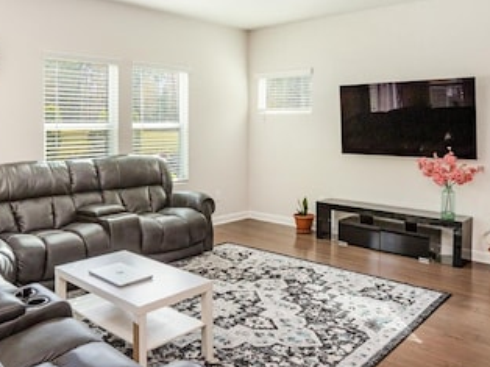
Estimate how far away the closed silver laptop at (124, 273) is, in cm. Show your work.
Edges: (89, 271), (153, 276)
Real span ≈ 37.8 cm
Span in the image = √((153 − 89)² + (276 − 271)²) = 64 px
Focal length ≈ 460 px
Distance = focal length × real span / span in the image = 460 × 37.8 / 64 = 271.7 cm
